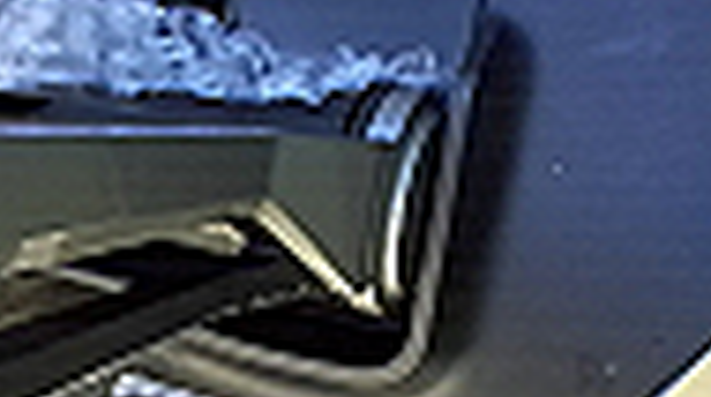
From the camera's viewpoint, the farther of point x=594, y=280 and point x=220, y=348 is point x=220, y=348.
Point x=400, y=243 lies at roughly 14.2 in from the camera.
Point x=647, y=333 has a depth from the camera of 14.0 in.
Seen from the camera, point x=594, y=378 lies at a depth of 14.3 in.
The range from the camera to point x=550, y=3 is 15.1 in.
